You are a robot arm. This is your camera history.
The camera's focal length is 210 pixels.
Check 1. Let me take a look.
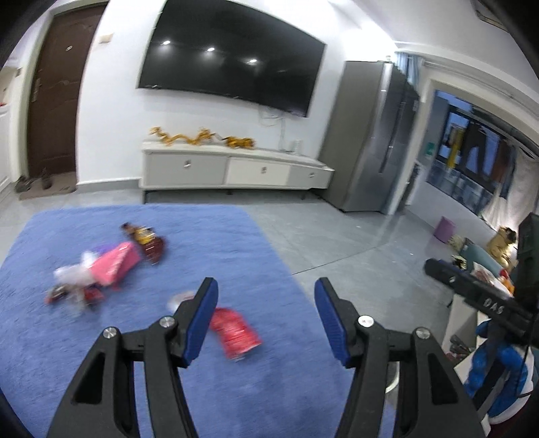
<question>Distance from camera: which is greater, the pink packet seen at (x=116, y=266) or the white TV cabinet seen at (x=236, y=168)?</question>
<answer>white TV cabinet</answer>
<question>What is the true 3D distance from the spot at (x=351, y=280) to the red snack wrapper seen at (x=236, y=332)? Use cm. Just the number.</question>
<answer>112.8</answer>
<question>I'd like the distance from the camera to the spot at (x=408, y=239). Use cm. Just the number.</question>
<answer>211.6</answer>
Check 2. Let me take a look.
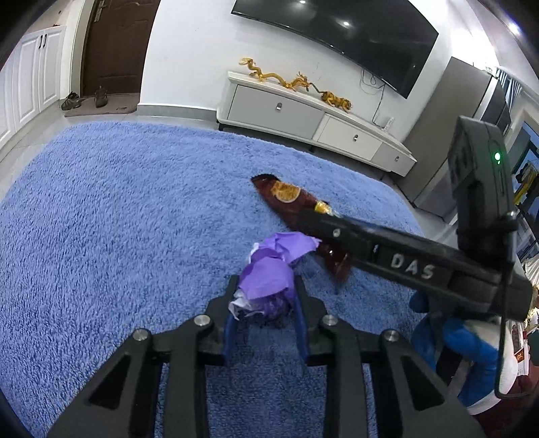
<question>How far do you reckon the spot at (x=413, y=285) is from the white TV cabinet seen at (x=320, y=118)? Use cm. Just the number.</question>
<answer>138.4</answer>
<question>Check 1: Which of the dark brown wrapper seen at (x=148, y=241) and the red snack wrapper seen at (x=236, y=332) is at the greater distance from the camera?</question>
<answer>dark brown wrapper</answer>
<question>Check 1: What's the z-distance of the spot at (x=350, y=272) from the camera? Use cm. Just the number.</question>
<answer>125.0</answer>
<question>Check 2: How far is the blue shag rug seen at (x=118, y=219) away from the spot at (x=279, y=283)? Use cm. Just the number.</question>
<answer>12.6</answer>
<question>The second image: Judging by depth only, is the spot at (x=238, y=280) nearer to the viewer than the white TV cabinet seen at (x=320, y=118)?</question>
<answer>Yes.</answer>
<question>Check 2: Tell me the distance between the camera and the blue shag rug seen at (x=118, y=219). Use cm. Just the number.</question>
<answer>12.7</answer>
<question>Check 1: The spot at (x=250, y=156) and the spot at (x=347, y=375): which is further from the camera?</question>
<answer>spot at (x=250, y=156)</answer>
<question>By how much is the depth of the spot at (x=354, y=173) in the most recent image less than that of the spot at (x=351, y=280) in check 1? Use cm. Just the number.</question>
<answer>86.7</answer>
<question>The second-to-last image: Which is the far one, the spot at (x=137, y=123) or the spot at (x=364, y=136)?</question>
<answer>spot at (x=364, y=136)</answer>
